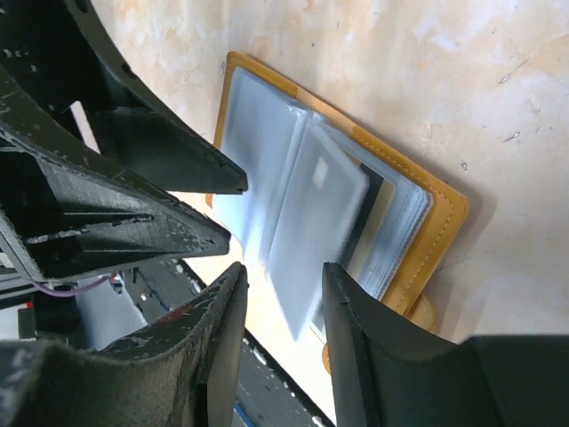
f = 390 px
> Is the spot at pixel (364, 127) or the spot at pixel (268, 37) the nearer one?
The spot at pixel (364, 127)
> What is the true 3D distance from the spot at pixel (441, 245) to the spot at pixel (152, 342)? A rough figure will do.
4 in
> does the spot at pixel (144, 337) sit further than 7 in away from the lens
No
> the depth at the spot at pixel (441, 245)? A rough figure will do.
5 in
> Is it the spot at pixel (152, 342) or the spot at pixel (462, 232) that's farther from the camera?
The spot at pixel (462, 232)
> Find the real distance, not the image one, between the spot at pixel (462, 232) and the spot at pixel (268, 37). A rough figure will do.
5 in
> Looking at this photo, what's the depth of the spot at pixel (533, 201)? A rough figure will do.
4 in
